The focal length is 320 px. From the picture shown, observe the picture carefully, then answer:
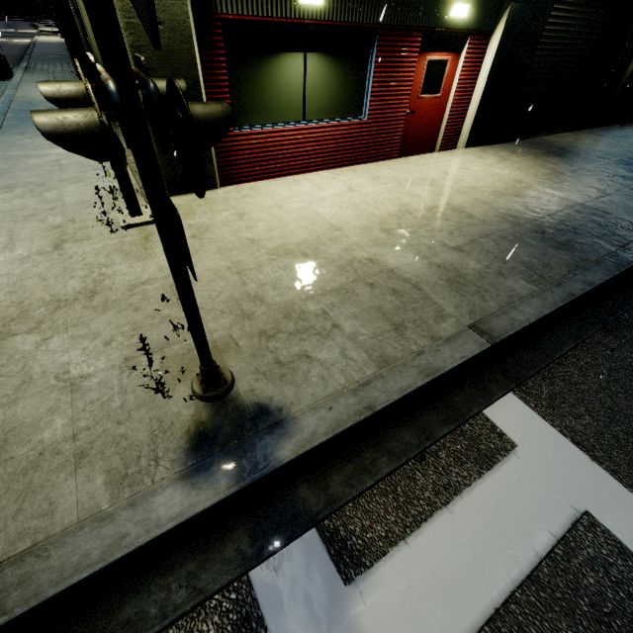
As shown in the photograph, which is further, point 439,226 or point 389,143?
point 389,143

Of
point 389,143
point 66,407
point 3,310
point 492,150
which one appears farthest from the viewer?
point 492,150

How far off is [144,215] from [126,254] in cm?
105

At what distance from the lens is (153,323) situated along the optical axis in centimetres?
337

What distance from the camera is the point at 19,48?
27375 mm

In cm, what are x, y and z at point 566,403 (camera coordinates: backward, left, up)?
(-317, -250, -87)

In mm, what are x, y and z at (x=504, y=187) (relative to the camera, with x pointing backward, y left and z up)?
(-6840, -4072, 2789)

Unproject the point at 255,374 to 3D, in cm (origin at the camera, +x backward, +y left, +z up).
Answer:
(-295, 57, -54)

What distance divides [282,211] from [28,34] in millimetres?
65022

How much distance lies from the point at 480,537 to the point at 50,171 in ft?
29.4

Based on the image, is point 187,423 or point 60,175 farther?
point 60,175

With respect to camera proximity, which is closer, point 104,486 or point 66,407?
point 104,486

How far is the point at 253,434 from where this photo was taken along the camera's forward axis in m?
2.50

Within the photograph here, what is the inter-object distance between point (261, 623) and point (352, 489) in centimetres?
96

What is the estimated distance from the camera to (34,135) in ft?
26.8

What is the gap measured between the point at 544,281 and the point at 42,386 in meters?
5.77

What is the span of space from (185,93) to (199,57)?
455cm

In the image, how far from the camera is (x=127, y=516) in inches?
80.6

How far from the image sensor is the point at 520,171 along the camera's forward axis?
303 inches

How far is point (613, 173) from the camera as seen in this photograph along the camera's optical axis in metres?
7.88

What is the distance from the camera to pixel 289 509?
2.31 meters

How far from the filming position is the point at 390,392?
2.84 m

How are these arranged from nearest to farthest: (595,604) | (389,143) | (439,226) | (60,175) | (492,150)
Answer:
(595,604)
(439,226)
(60,175)
(389,143)
(492,150)
